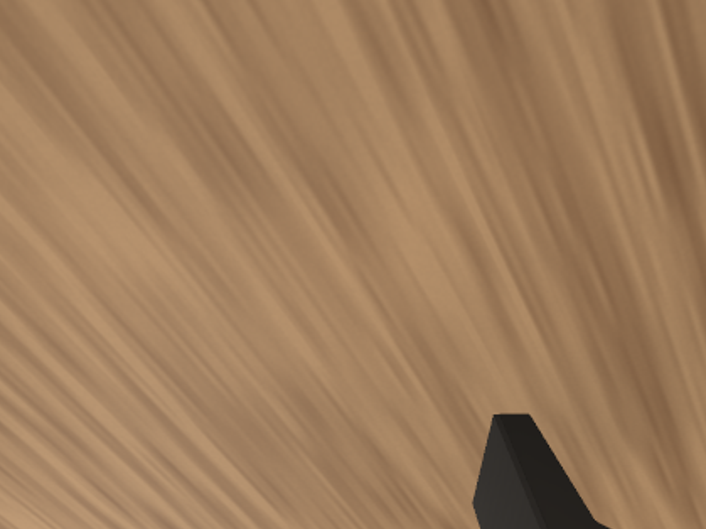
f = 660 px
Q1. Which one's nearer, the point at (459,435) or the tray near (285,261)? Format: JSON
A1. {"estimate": "tray near (285,261)"}

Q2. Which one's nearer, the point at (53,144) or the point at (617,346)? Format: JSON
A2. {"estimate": "point at (53,144)"}

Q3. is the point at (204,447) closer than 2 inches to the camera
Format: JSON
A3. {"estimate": false}

